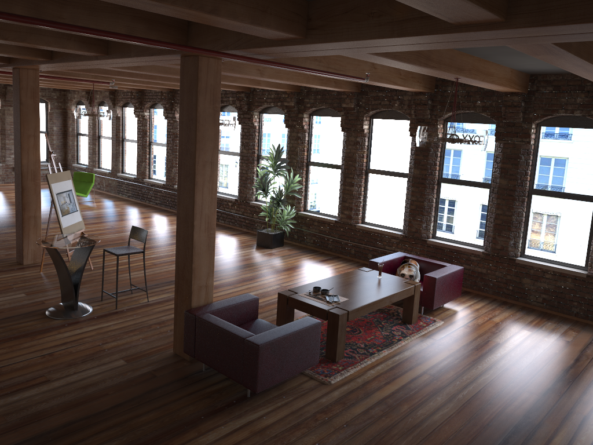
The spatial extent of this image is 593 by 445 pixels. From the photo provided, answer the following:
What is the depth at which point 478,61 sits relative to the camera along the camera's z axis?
19.8 ft

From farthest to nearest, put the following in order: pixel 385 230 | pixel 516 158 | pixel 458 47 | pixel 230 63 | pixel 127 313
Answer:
pixel 385 230, pixel 516 158, pixel 230 63, pixel 127 313, pixel 458 47

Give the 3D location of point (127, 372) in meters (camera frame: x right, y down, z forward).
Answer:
(-1.65, 1.70, 5.00)

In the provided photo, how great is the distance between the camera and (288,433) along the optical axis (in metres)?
4.19

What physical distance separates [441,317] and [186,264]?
369cm

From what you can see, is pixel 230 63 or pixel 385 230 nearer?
pixel 230 63

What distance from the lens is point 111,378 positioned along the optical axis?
4.89 meters

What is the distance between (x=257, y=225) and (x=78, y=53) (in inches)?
250

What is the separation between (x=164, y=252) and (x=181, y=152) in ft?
15.5

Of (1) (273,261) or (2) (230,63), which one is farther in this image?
(1) (273,261)

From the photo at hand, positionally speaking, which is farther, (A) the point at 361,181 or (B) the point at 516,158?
(A) the point at 361,181

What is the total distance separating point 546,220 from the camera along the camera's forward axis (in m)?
7.55

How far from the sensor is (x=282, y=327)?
4822mm

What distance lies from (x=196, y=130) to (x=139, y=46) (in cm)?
116

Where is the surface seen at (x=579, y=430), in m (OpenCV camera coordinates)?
(2.47, 2.02, 4.47)

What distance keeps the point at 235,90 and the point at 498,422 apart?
8.50 meters

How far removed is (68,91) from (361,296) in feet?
48.2

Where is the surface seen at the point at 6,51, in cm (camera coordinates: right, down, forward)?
(-355, -180, 628)

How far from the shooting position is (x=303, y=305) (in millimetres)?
5697

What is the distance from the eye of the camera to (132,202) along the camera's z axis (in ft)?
47.9

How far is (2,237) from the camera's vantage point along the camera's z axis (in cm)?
988

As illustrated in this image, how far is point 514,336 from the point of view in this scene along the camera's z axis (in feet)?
21.2

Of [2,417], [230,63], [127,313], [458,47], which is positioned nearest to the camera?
[458,47]
